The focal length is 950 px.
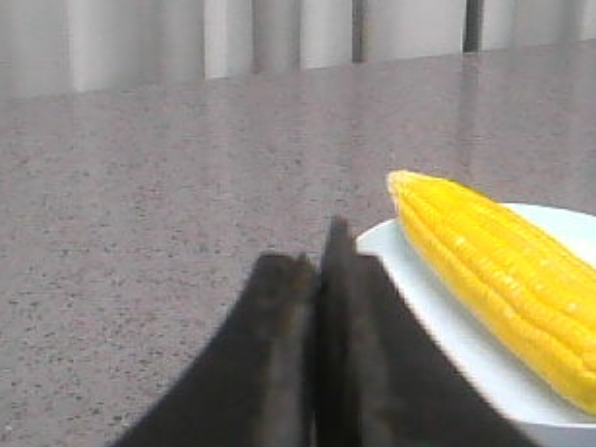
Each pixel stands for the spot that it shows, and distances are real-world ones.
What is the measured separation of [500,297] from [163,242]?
0.197 meters

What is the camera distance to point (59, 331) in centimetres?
44.7

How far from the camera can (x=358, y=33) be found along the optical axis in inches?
33.33

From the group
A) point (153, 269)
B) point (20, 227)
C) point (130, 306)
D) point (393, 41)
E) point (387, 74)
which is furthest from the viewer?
point (393, 41)

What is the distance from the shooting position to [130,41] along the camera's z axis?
762mm

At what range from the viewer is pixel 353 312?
0.099 m

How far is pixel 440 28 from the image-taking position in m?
0.847

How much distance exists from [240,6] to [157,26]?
0.071 meters

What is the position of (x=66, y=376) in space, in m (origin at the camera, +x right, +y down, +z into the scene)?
(-0.098, 0.064, 0.417)

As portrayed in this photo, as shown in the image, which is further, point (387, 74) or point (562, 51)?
point (562, 51)

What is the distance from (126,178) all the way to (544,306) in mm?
301

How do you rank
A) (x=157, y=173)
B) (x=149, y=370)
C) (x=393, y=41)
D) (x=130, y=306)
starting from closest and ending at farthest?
(x=149, y=370) < (x=130, y=306) < (x=157, y=173) < (x=393, y=41)

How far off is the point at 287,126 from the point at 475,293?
29.5cm

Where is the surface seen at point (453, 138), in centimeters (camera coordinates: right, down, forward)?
(11.0, -6.0, 66.3)

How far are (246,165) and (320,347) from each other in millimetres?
507

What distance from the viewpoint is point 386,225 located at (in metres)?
0.500

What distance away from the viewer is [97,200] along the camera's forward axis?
0.574 meters

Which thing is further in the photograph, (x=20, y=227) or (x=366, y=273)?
(x=20, y=227)

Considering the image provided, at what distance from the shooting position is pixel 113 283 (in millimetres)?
485

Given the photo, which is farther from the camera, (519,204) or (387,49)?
(387,49)

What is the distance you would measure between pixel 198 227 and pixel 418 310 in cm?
14.8

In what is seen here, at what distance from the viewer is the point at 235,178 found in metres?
0.599

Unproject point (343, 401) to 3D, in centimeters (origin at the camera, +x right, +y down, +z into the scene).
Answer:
(0.4, 1.7, 9.3)
